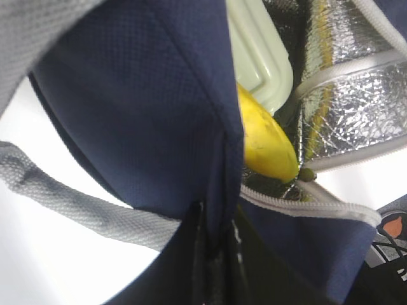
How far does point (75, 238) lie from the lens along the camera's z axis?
32.1 centimetres

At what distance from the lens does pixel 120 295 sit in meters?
0.06

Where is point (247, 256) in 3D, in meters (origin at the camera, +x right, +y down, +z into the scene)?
(0.011, 0.029, 0.080)

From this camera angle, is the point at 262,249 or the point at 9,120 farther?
the point at 9,120

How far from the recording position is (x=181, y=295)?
6.4cm

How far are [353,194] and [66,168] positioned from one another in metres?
0.33

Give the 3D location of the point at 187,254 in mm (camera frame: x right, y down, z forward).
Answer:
(-4, 29, 81)

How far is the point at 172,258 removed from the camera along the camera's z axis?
79 mm

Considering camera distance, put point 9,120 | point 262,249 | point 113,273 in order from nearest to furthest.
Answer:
point 262,249 → point 9,120 → point 113,273

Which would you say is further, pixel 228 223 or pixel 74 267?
pixel 74 267

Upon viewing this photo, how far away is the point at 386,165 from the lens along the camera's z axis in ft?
1.27

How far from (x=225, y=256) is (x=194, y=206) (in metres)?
0.02

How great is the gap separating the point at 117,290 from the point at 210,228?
0.29 metres

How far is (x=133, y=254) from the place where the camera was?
339 millimetres

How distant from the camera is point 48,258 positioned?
1.045ft

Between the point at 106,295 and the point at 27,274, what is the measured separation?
0.08m

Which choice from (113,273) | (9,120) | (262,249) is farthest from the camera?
(113,273)

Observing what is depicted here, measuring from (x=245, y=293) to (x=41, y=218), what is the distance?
0.980 ft

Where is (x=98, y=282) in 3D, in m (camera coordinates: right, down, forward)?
(-0.112, 0.150, 0.337)

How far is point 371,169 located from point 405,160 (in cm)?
4.9

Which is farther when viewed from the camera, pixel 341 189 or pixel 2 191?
pixel 341 189

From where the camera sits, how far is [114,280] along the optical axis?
341 mm

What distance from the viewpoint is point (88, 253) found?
0.33 meters
